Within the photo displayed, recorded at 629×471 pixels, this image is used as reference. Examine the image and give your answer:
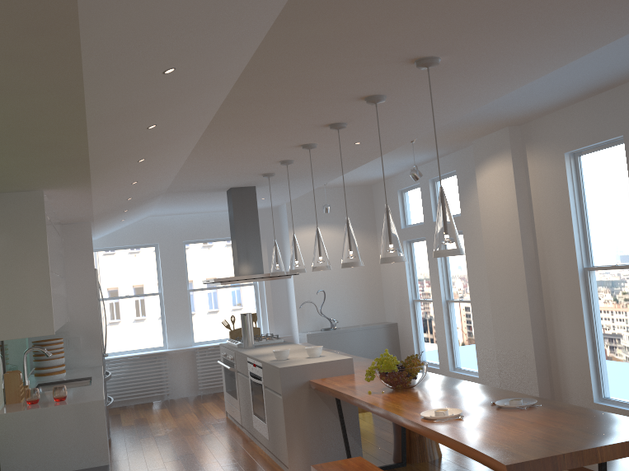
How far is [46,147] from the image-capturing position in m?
3.62

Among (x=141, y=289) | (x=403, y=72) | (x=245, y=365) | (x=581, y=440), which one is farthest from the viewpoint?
(x=141, y=289)

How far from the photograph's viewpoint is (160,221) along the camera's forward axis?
10228 mm

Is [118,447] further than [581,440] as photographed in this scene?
Yes

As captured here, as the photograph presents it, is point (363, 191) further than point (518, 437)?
Yes

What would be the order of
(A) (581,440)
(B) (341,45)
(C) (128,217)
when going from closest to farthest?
(A) (581,440), (B) (341,45), (C) (128,217)

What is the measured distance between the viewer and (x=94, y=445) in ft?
16.3

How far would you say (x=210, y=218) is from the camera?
1042cm

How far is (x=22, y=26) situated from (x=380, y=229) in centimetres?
858

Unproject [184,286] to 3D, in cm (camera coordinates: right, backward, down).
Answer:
(-182, -1025, 72)

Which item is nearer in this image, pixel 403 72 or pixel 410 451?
pixel 403 72

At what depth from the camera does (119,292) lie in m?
10.1

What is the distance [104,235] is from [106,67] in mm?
7700

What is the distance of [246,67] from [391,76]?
2.77 ft

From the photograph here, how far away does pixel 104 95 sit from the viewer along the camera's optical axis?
2.87 m

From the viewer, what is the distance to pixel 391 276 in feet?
33.3

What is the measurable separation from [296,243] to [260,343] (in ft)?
5.68

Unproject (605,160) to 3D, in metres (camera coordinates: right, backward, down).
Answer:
(2.36, -5.90, -0.61)

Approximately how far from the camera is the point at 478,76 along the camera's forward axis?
408 centimetres

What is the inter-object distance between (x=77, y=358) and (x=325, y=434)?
9.80 feet

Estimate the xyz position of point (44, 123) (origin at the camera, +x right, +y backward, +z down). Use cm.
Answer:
(-114, -312, -48)

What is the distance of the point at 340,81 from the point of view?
3890 mm

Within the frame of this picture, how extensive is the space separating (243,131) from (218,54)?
6.37 feet
